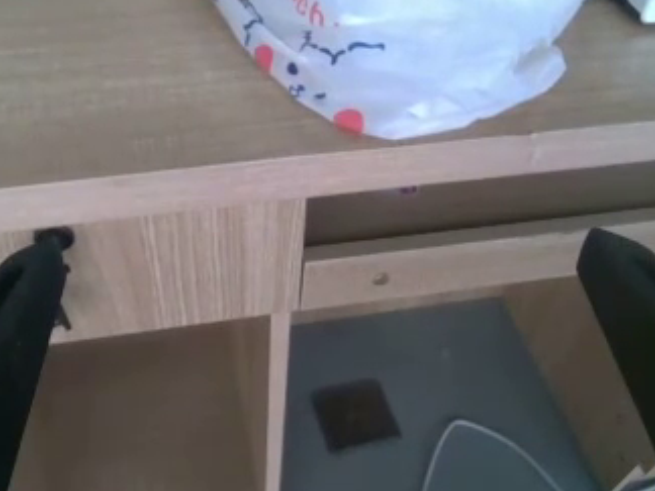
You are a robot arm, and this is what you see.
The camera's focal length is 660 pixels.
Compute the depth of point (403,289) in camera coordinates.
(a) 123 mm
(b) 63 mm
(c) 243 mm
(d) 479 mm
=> d
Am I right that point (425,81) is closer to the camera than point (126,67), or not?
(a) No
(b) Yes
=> b
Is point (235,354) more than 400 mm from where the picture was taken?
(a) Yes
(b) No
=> a
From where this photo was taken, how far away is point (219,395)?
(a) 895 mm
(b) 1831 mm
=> a
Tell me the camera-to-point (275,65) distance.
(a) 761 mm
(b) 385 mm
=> b
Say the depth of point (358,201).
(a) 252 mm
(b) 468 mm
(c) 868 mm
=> b
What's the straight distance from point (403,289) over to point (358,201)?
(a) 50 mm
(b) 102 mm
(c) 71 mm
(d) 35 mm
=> c
